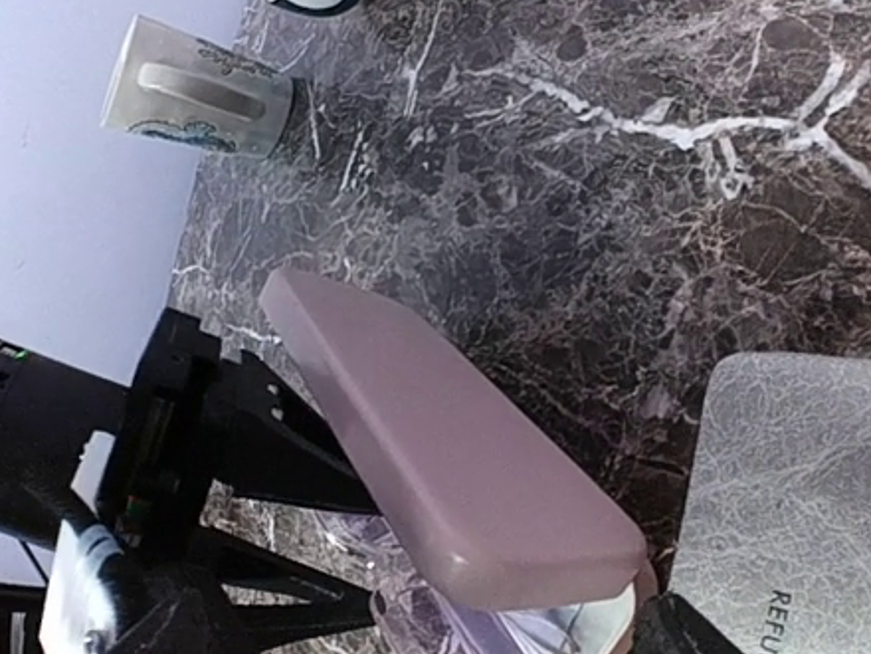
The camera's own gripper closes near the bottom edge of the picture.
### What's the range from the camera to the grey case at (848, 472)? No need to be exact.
about 11 centimeters

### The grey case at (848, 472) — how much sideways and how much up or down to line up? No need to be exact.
right 8 centimeters / up 1 centimeter

